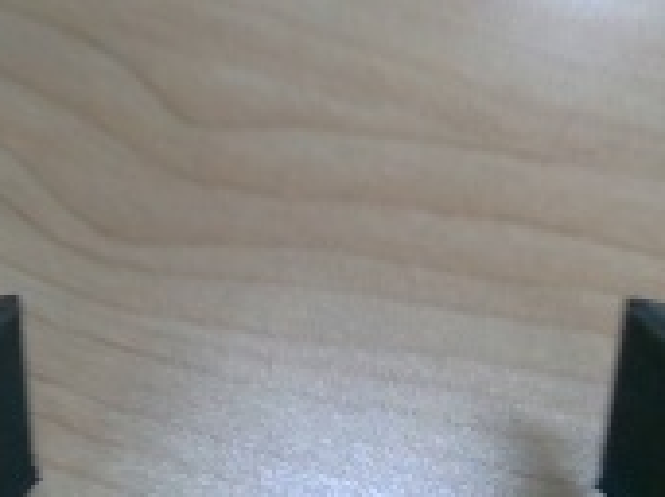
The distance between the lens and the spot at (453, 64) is 15 cm.
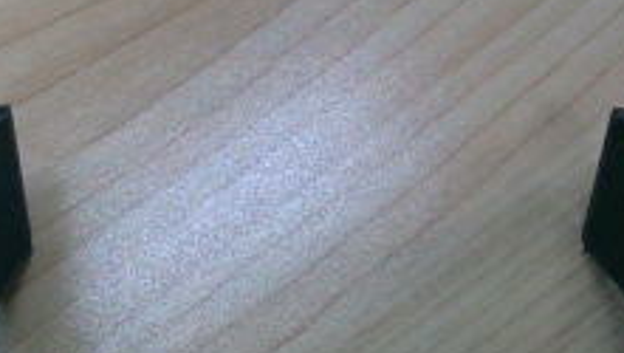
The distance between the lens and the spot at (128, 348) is 9 cm.
